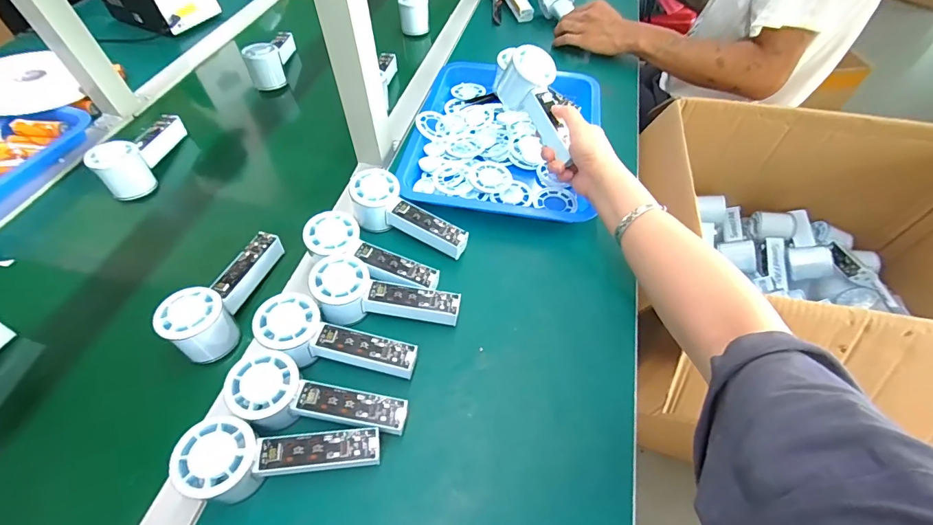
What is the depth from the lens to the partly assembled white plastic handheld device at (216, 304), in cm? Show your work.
Edges: (159, 336), (283, 248)
Real span across the line of sight: about 16.5 cm
Span in pixels = sqrt((283 - 159)^2 + (336 - 248)^2) = 152 px
Focal length: about 410 px
Depth = focal length * real span / span in pixels = 410 * 16.5 / 152 = 44.5 cm
